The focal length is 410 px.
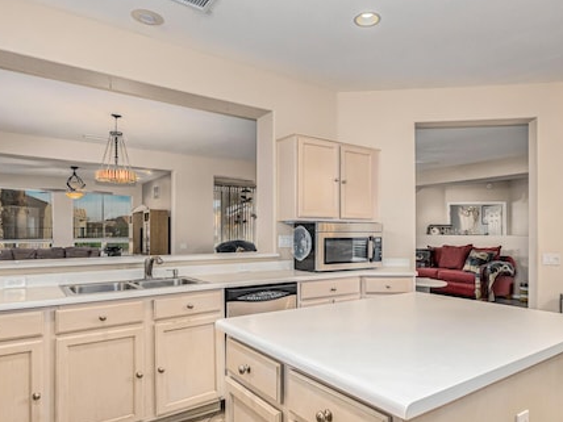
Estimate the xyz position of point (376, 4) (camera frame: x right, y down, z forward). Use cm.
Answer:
(60, -129, 257)

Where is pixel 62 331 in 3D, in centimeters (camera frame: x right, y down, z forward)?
(-114, 64, 220)

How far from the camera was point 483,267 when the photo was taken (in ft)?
22.5

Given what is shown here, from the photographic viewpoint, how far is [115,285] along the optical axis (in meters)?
2.90

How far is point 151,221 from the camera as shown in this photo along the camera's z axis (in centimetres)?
790

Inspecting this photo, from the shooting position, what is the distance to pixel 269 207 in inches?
147

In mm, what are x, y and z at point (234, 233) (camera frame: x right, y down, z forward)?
(-893, 452, 8082)

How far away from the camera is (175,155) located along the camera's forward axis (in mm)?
7368

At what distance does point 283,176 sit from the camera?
3621 millimetres

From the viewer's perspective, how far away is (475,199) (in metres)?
8.46

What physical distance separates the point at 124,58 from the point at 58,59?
415 millimetres

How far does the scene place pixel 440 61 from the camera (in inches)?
133

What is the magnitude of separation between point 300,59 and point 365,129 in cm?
108

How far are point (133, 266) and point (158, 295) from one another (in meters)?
0.70

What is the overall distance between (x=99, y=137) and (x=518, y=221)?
25.0 ft

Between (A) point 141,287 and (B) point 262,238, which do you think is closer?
(A) point 141,287

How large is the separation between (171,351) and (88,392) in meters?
0.47

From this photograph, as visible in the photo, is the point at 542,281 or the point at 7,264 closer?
the point at 7,264

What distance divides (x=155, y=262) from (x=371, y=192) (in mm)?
2004

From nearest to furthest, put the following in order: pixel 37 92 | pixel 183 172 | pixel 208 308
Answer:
pixel 208 308 < pixel 37 92 < pixel 183 172

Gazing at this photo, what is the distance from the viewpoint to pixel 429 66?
3.49 metres

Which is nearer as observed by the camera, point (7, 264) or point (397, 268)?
point (7, 264)

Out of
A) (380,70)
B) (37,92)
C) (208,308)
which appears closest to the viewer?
(208,308)
